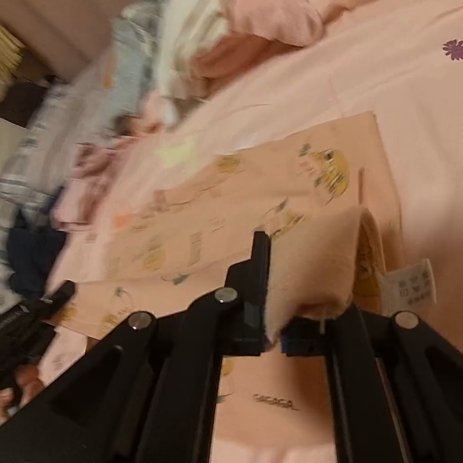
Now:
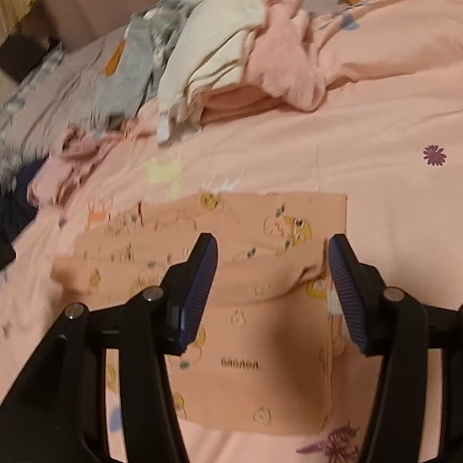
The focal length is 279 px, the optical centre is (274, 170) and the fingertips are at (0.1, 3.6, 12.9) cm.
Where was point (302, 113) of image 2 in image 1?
[304, 48]
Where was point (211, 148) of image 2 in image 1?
[219, 113]
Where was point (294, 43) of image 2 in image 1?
out of view
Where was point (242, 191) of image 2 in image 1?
[260, 143]
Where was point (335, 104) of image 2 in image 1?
[336, 32]
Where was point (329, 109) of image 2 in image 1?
[331, 37]
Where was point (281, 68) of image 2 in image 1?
[267, 6]
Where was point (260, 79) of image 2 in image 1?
[248, 24]
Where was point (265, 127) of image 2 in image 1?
[269, 74]
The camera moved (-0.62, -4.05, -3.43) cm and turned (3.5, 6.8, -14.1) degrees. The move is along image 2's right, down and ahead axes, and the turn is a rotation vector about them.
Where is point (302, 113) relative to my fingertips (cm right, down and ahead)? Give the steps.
Same point in image 1: (304, 48)
Lens distortion: too large to triangulate
Estimated depth ≈ 34.1 cm
Right of the camera ≈ 3.5 cm
Down from the camera ≈ -7.1 cm
Offset = (right, down, depth) - fingertips = (3.5, -7.1, 34.1) - (0.1, 3.6, 12.9) = (3.4, -10.7, 21.2) cm
Between the fingers? no
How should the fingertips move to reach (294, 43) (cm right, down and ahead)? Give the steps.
Same point in image 1: out of view, so can't triangulate
Estimated depth ≈ 30.7 cm
Right of the camera ≈ 2.4 cm
Down from the camera ≈ -15.1 cm
Offset = (right, down, depth) - fingertips = (2.4, -15.1, 30.7) - (0.1, 3.6, 12.9) = (2.3, -18.7, 17.8) cm
Between the fingers? no
